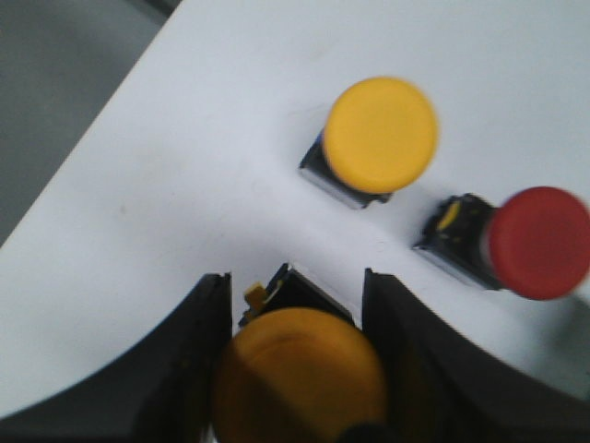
(1) Determine whether the yellow button at (300, 369) is positioned farther from the camera than the red button at (535, 242).
Solution: No.
(2) What distance is the spot at pixel (533, 35) from the camera at? Use a full sentence.
Solution: The camera sees the spot at pixel (533, 35) at a depth of 23.1 cm.
(3) Camera distance of the spot at pixel (156, 196)? Use a full sentence.
Solution: The distance from the camera to the spot at pixel (156, 196) is 21.1 cm.
(4) dist the yellow button at (300, 369) to the spot at pixel (156, 334)? Use a full sentence.
Solution: Measured point to point, the yellow button at (300, 369) and the spot at pixel (156, 334) are 3.1 cm apart.
(5) Does the spot at pixel (375, 175) fall at a range of less than 7 cm from the camera?
Solution: No.
